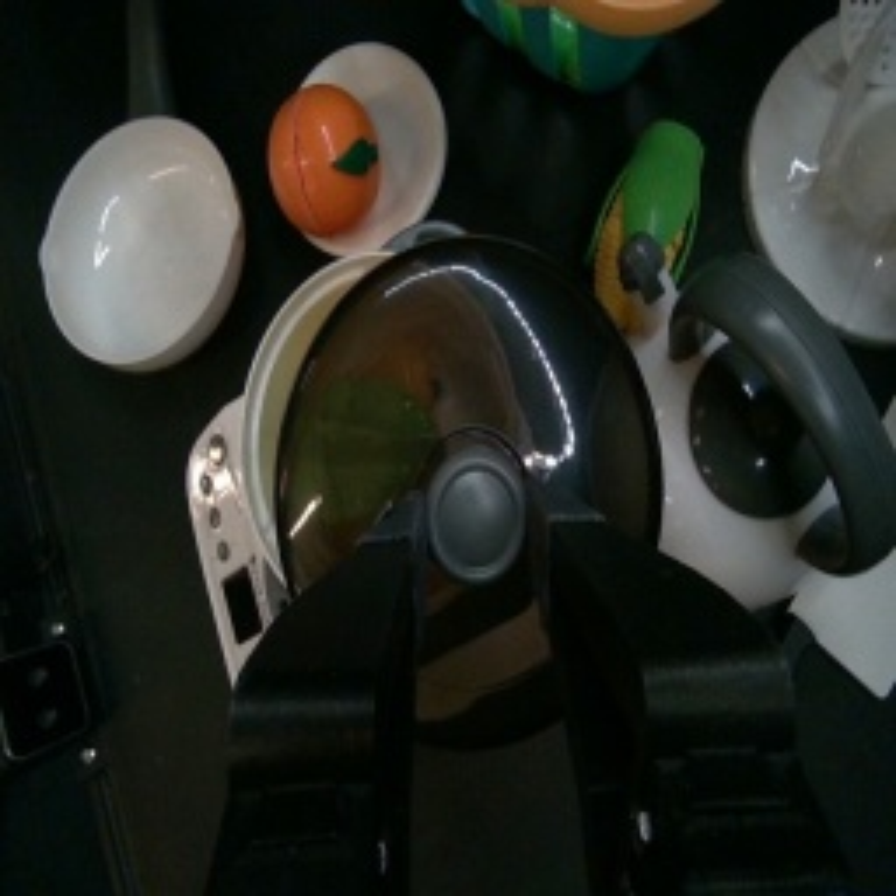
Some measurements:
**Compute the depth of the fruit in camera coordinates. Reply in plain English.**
Estimated at 0.255 metres.

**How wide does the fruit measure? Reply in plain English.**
Maybe 0.053 metres.

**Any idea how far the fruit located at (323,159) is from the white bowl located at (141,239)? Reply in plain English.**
I'd say 0.142 metres.

